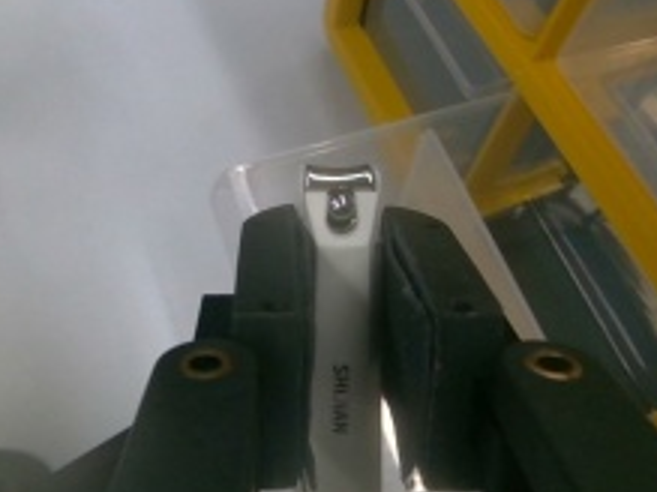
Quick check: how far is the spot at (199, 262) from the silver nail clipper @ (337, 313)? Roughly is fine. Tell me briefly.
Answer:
Straight line: 221 millimeters.
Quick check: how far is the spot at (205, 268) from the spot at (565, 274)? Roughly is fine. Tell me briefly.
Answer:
Straight line: 159 millimeters.
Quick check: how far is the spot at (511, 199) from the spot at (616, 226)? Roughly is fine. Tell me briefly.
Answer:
Straight line: 95 millimeters.
